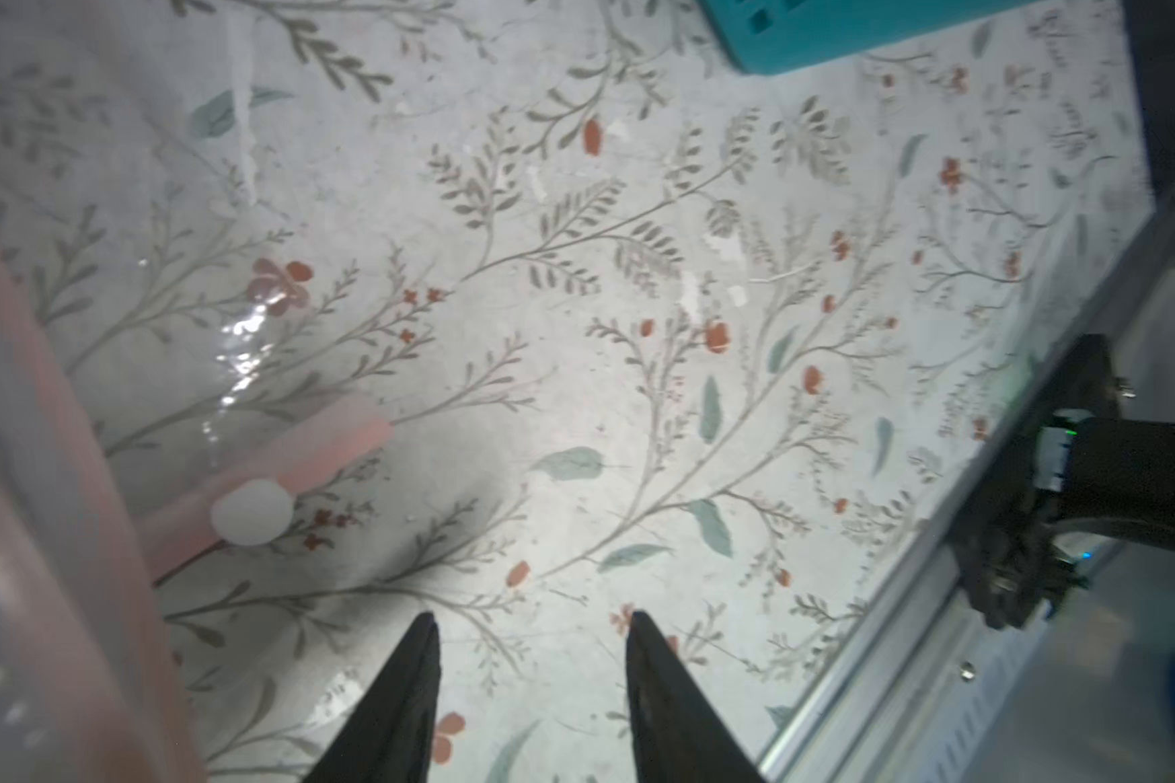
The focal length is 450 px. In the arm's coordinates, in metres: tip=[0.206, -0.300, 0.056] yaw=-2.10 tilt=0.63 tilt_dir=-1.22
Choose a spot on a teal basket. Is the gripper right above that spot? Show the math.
Teal basket: pixel (787, 21)
Where the gripper would land: (470, 564)
Gap right in the picture ≈ 0.094 m
Gap up in the picture ≈ 0.155 m
Picture right, in the arm's axes = (cos(yaw), sin(yaw)) = (cos(-2.10), sin(-2.10)) = (-0.505, -0.863)
Picture up, in the arm's axes = (-sin(yaw), cos(yaw)) = (0.863, -0.505)
Move = gap right × picture right + gap up × picture up = 0.094 × (-0.505, -0.863) + 0.155 × (0.863, -0.505) = (0.086, -0.159) m
Target = tip + move = (0.206, -0.300) + (0.086, -0.159) = (0.292, -0.459) m
Distance to move = √(0.086² + (-0.159)²) = 0.181 m
Lined up (within 0.02 m)? 0.181 ≥ 0.02, so no
